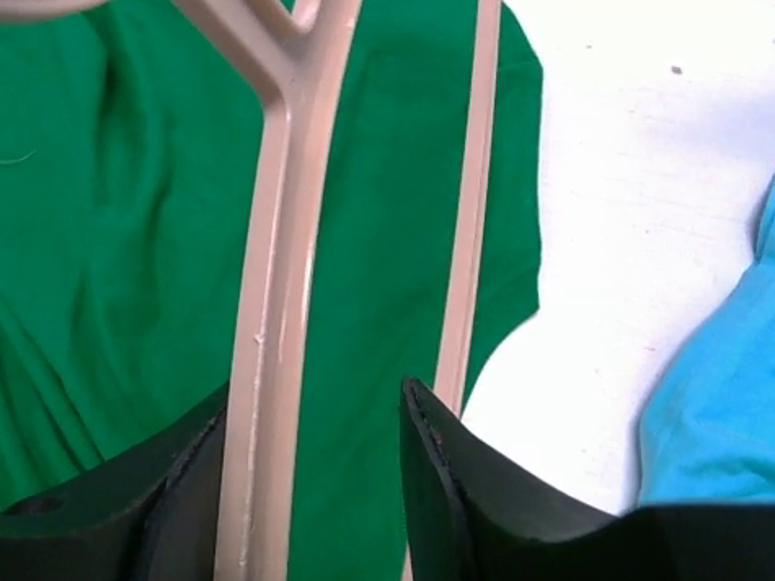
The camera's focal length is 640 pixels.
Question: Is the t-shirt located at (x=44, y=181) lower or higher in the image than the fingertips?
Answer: higher

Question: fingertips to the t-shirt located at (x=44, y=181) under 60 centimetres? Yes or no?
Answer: yes

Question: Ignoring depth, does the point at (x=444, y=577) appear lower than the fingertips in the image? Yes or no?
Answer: yes

